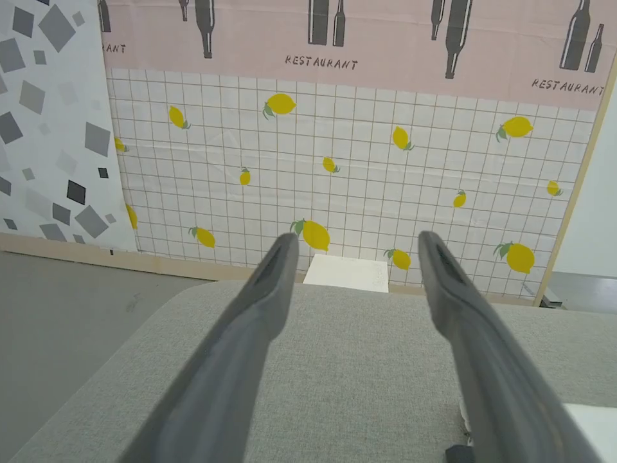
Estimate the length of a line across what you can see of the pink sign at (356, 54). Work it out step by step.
Real size ≈ 124.2 cm
Edge pixels: (106, 54), (614, 54)
Apparent size = 614 − 106 = 508 px
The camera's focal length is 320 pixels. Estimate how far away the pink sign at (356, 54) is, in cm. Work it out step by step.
Depth = focal length × real size ÷ apparent size = 320 × 124.2 ÷ 508 = 78.2 cm
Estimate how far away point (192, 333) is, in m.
0.34
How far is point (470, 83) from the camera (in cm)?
75.0
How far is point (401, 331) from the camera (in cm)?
35.1
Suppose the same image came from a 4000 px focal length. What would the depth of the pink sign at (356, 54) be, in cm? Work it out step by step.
Depth = focal length × real size ÷ apparent size = 4000 × 124.2 ÷ 508 = 978.0 cm
